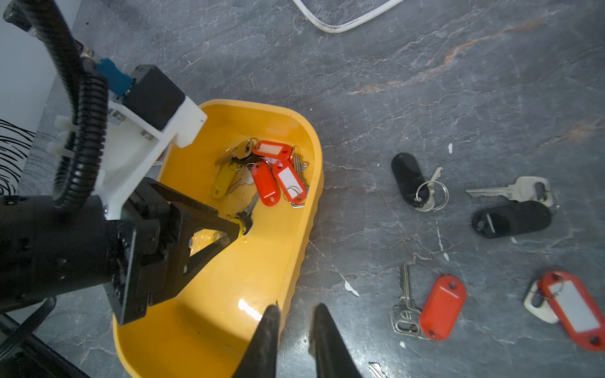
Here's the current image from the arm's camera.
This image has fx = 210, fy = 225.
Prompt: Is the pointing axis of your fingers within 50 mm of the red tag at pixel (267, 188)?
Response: yes

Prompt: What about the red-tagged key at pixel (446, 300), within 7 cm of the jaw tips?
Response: no

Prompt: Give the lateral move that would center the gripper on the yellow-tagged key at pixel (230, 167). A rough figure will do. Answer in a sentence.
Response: The left/right gap between the gripper fingers and the yellow-tagged key at pixel (230, 167) measures 8 cm left.

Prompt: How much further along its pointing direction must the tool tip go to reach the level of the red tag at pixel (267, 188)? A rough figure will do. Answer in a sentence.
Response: The gripper's remaining advance to be level with the red tag at pixel (267, 188) is 15 cm.

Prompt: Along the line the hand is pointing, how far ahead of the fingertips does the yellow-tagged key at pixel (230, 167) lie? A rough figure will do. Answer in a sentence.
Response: The forward distance from the fingertips along the gripper's pointing direction to the yellow-tagged key at pixel (230, 167) is 18 cm.

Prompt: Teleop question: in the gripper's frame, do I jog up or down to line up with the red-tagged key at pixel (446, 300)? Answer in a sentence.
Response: In the gripper's frame, the vertical direction toward the red-tagged key at pixel (446, 300) is down.

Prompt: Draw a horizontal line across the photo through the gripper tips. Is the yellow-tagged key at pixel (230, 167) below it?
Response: No.

